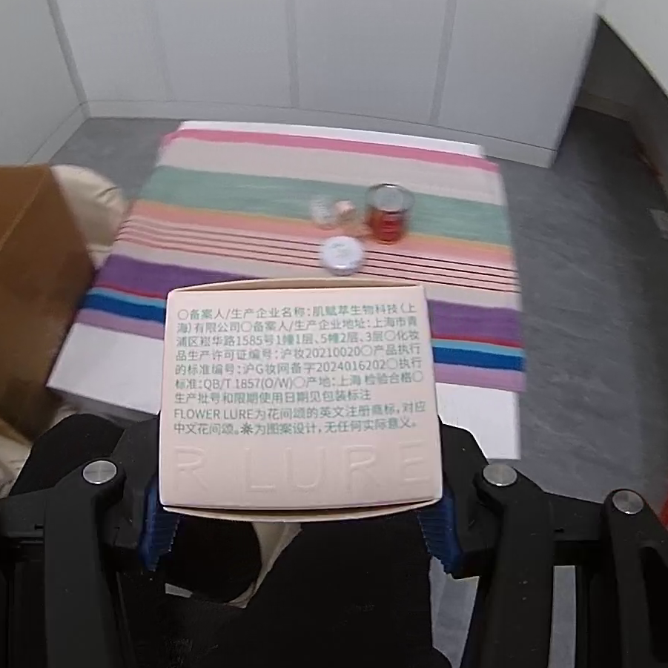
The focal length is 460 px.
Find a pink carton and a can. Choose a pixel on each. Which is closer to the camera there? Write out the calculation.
Pink carton: at (298, 394), depth ≈ 7.9 cm
Can: at (388, 203), depth ≈ 57.5 cm
Comparison: 7.9 < 57.5
Answer: pink carton
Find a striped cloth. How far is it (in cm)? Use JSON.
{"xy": [219, 210], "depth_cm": 66.0}
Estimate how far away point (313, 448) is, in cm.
7.5
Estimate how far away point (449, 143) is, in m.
0.749
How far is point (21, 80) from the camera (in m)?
1.291
